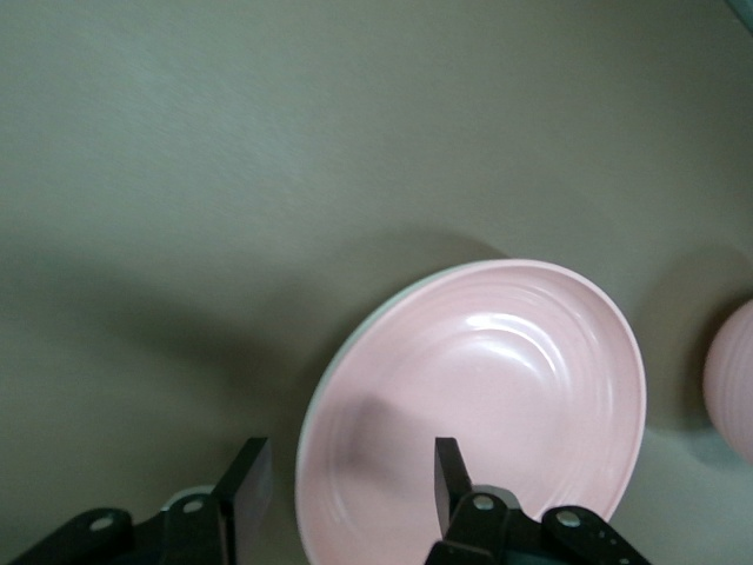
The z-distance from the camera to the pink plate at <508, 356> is 24.5 cm.
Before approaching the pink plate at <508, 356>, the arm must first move 7.9 cm to the right and 1.8 cm up.
